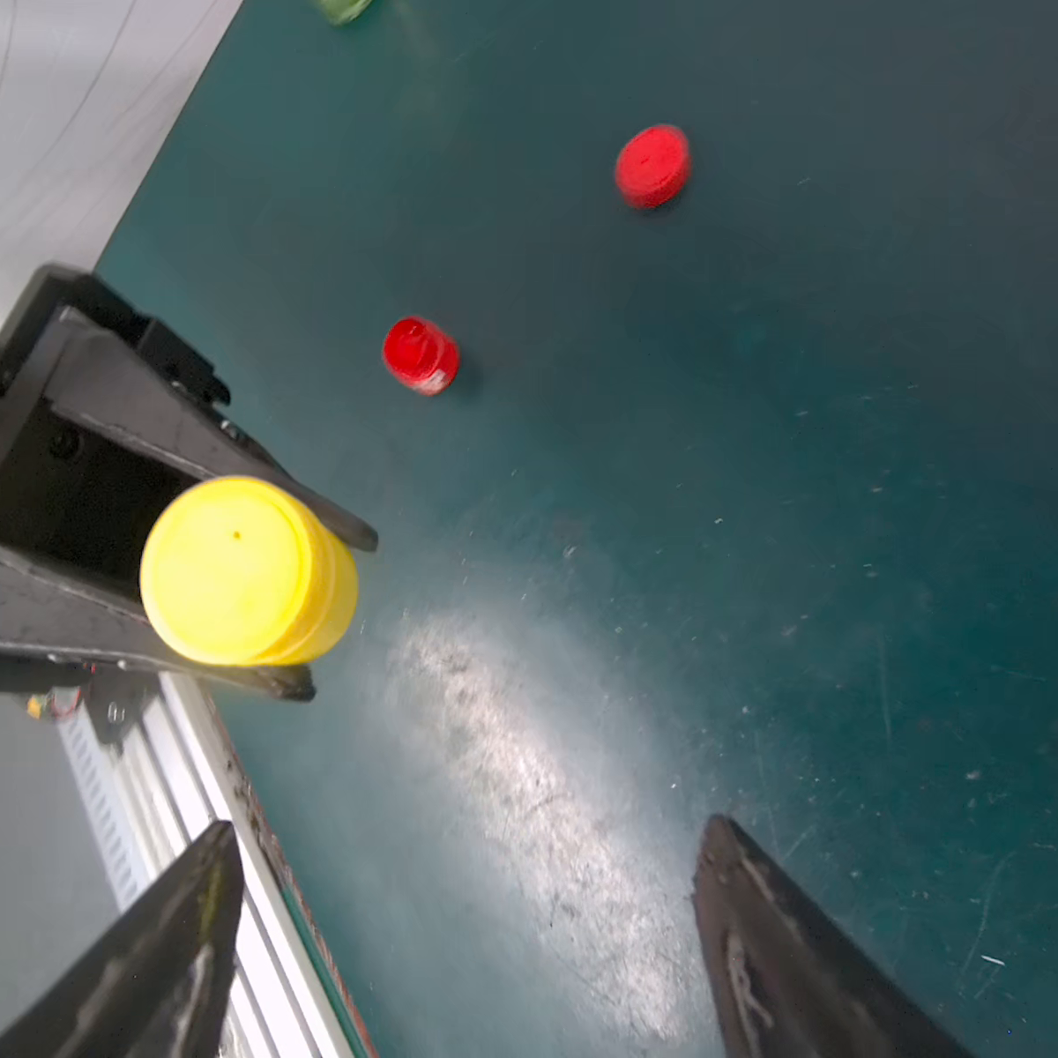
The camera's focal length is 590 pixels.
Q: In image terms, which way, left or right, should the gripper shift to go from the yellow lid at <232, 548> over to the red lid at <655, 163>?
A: right
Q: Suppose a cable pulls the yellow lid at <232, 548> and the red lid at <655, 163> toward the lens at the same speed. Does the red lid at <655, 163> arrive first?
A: no
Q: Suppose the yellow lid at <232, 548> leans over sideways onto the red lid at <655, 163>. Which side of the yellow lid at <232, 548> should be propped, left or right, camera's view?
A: right
